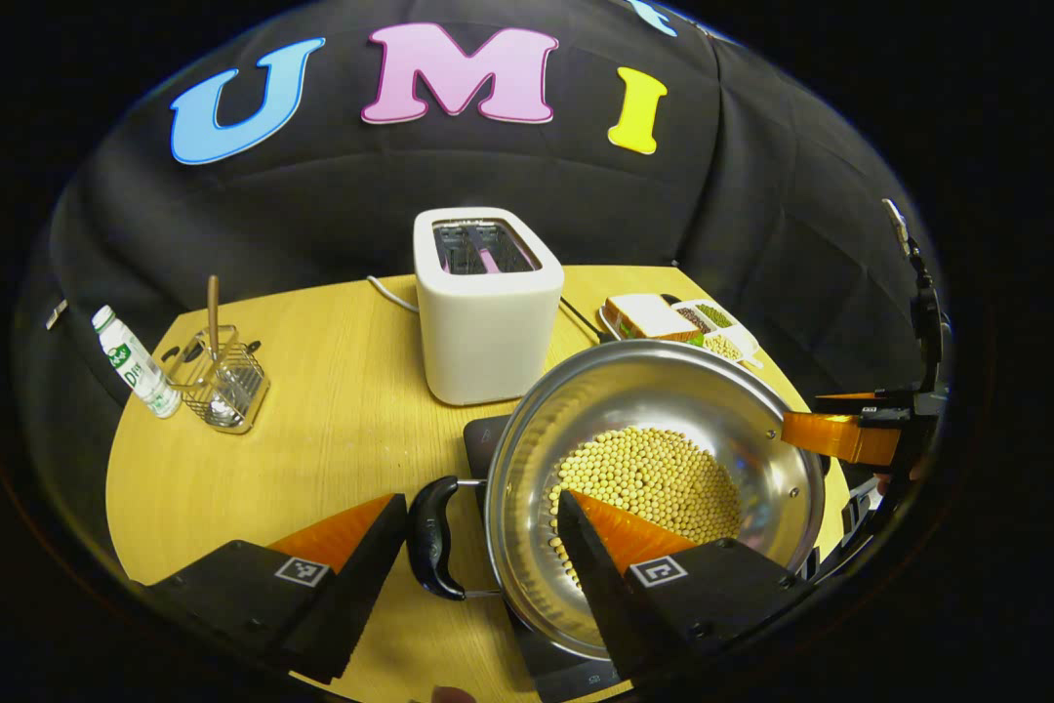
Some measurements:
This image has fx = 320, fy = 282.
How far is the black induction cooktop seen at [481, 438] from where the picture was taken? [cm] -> Around 24.3 cm.
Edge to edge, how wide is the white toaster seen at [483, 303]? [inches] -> I'd put it at 4.4 in.
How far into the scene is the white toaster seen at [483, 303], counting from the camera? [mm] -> It's about 231 mm away.
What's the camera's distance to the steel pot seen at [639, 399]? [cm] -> The steel pot seen at [639, 399] sits about 22.6 cm away.
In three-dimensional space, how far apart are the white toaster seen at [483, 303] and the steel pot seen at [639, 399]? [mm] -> 147 mm or so.
